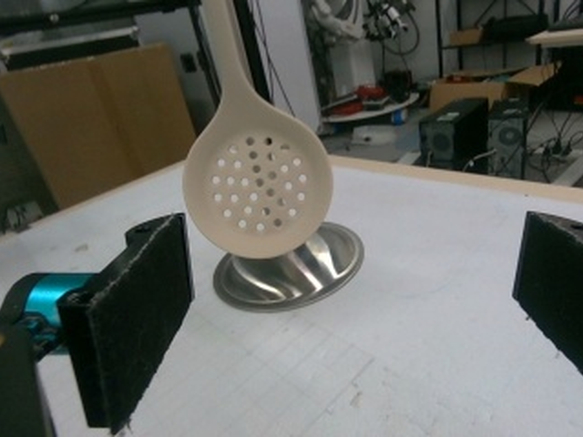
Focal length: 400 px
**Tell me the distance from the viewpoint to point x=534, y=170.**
182 cm.

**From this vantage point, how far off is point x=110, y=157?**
197 cm.

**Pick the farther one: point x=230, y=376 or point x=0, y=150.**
Point x=0, y=150.

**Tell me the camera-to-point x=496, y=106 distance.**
178 cm.

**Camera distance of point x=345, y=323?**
29 cm.

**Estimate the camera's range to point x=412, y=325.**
27 cm.

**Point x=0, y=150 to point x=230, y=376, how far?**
272 cm.

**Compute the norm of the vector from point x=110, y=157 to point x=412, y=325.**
198 cm.

